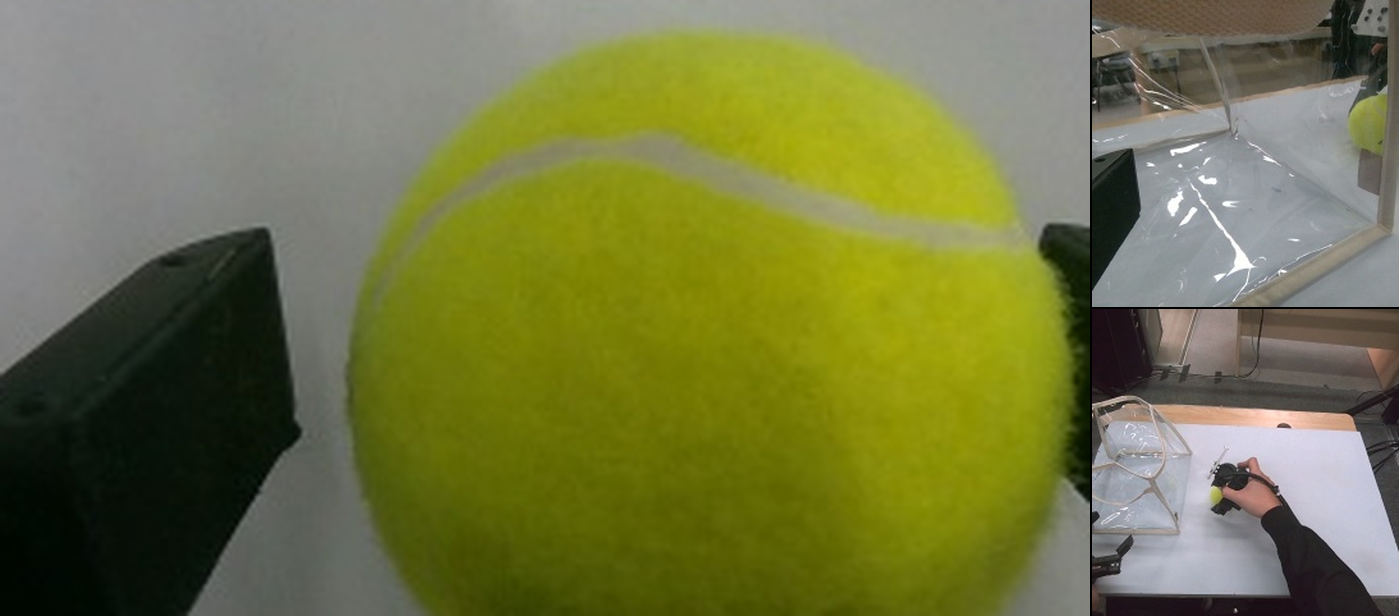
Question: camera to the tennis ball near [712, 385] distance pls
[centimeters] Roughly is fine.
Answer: Approximately 6 cm

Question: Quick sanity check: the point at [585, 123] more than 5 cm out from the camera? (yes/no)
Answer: Yes

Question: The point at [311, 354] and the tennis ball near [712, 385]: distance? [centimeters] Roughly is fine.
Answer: Approximately 8 cm

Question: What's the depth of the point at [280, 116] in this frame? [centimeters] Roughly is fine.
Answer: Approximately 12 cm

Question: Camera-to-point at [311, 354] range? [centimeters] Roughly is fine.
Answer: Approximately 12 cm

